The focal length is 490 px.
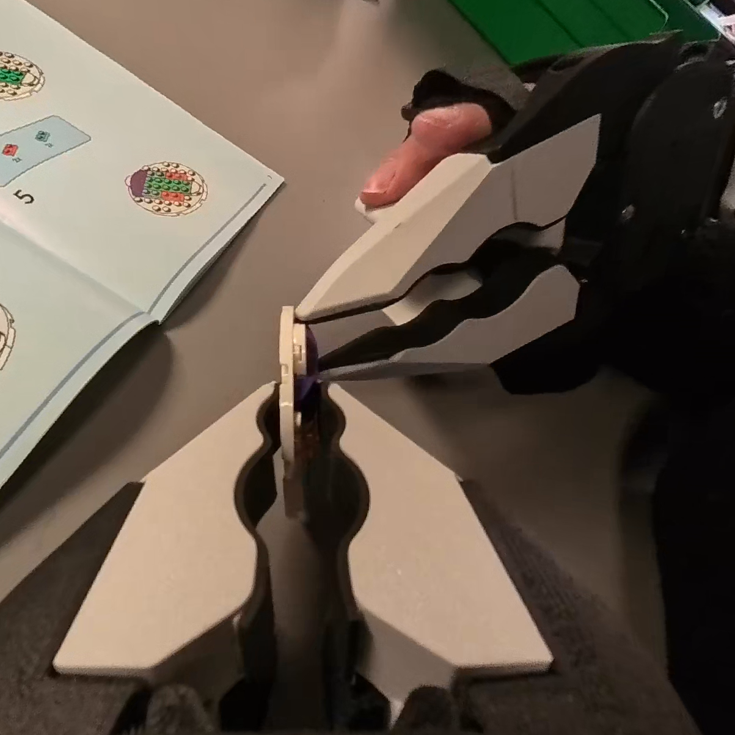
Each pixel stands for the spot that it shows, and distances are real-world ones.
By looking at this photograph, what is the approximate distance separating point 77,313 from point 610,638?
0.506ft

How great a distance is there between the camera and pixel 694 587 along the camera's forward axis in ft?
0.711

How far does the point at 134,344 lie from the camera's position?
0.168 meters

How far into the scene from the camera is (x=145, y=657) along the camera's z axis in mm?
56

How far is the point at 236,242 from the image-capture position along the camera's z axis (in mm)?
225

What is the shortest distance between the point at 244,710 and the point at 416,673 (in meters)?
0.087

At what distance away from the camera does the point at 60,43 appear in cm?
23.8

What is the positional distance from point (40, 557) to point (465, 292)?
0.168m

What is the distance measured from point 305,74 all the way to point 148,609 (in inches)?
14.13

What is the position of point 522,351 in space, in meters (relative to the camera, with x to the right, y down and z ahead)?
(0.054, -0.004, 0.188)

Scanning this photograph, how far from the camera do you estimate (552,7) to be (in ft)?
1.786

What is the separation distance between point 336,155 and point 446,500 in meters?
0.265

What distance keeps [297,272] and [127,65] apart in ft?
0.453

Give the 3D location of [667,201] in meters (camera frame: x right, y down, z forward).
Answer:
(0.100, -0.054, 0.193)

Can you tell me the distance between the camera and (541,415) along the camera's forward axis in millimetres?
270

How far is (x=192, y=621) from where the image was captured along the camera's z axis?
6.2 cm

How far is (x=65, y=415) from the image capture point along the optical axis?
0.141 meters

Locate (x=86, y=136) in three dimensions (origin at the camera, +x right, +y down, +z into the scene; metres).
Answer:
(-0.119, -0.096, 0.210)
